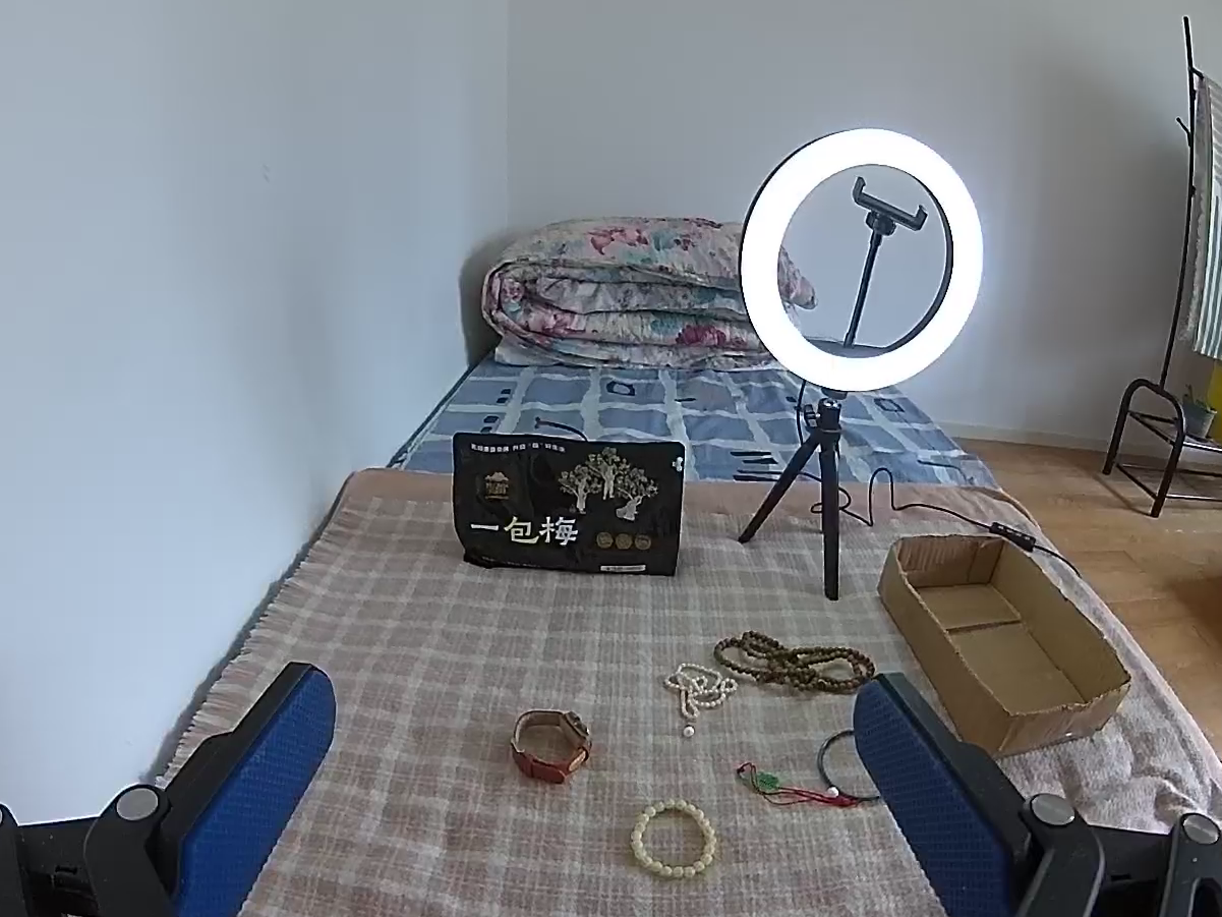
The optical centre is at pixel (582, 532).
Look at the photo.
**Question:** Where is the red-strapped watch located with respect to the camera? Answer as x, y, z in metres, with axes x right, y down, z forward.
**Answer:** (-0.030, 0.186, 0.466)

